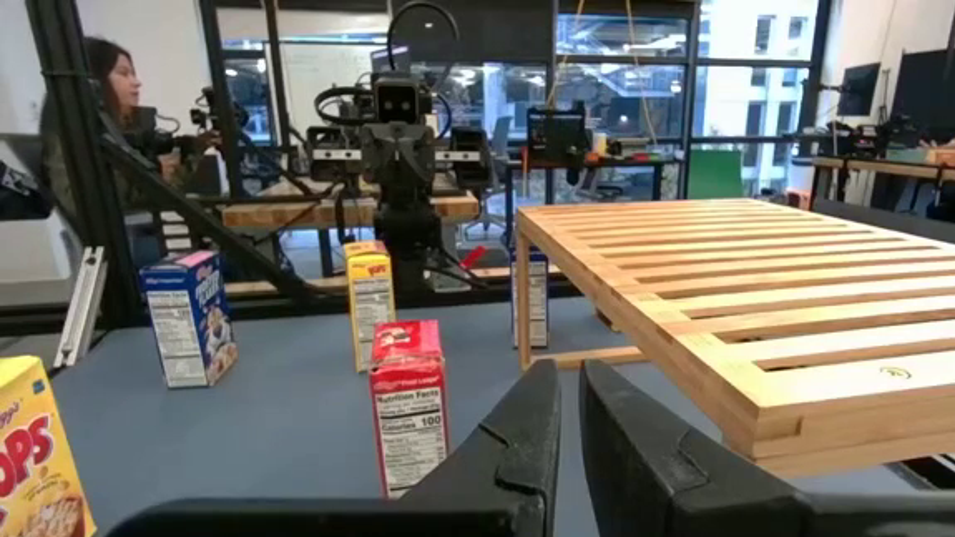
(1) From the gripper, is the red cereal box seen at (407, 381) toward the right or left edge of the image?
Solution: left
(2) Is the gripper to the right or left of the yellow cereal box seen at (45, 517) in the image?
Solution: right
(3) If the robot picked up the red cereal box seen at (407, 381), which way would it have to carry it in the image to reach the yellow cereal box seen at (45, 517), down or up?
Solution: down
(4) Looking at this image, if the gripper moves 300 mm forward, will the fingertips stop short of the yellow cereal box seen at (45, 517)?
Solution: no
